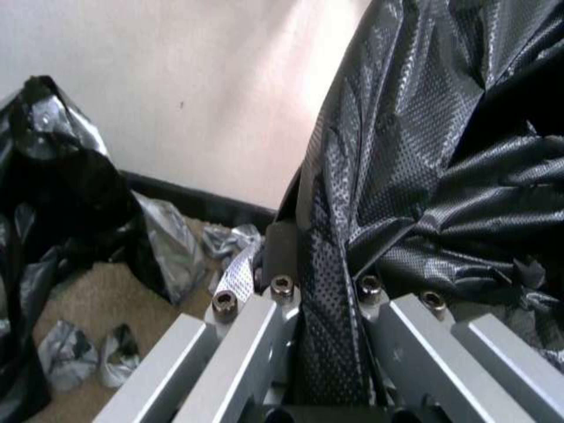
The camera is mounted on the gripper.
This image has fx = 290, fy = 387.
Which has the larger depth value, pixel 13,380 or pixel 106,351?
pixel 106,351
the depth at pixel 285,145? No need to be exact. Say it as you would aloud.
forty-four centimetres
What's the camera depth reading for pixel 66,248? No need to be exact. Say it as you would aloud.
thirty-six centimetres
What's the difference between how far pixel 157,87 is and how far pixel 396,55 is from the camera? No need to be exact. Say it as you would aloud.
twenty-six centimetres
